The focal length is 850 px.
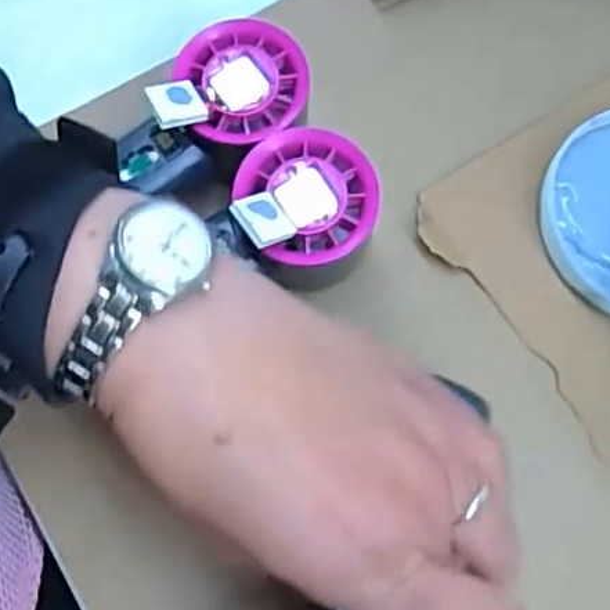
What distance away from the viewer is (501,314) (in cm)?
37.9

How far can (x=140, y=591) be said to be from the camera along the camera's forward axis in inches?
14.11

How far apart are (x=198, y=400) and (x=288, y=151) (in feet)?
0.466

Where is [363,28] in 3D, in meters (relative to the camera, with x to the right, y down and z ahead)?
(0.030, -0.141, 0.428)

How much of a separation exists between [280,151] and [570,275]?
0.141 meters

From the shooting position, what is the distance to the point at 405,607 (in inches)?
9.56

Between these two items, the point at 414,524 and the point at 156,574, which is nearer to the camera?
the point at 414,524

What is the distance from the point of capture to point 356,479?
241mm

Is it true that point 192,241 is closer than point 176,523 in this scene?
Yes

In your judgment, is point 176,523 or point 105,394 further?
point 176,523

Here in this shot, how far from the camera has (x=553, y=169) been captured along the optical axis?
0.386 metres

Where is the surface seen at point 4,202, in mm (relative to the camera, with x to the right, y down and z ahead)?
(-83, -28, 229)

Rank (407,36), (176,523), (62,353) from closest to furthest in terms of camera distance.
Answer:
(62,353), (176,523), (407,36)

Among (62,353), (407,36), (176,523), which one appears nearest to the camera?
(62,353)

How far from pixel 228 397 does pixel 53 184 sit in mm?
77

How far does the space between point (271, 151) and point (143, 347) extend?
138 mm

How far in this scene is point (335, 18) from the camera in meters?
0.424

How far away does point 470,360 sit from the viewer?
374 millimetres

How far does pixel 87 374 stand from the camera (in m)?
0.227

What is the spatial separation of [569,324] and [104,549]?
8.62 inches

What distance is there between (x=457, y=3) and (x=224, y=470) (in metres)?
0.296

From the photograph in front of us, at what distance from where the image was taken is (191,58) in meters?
0.352

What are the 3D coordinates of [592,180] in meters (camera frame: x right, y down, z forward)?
(0.129, -0.056, 0.388)
